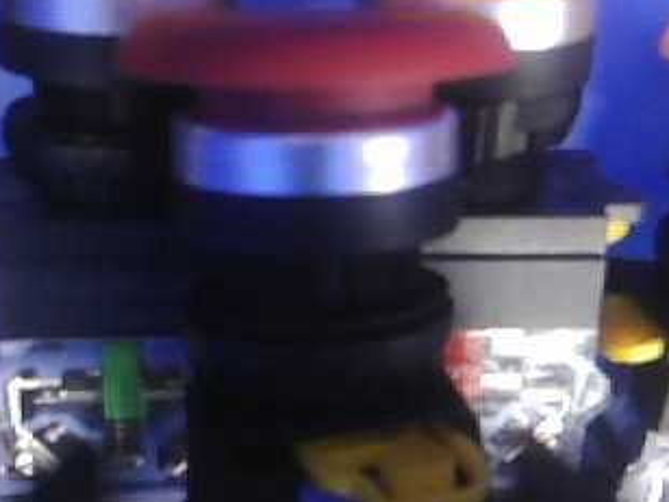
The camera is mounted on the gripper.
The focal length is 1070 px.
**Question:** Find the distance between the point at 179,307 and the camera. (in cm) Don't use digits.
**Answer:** Eleven centimetres

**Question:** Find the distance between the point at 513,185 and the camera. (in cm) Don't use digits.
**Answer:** Twelve centimetres

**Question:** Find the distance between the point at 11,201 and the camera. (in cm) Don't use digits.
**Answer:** Eleven centimetres

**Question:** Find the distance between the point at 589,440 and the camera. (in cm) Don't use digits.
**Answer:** Fourteen centimetres

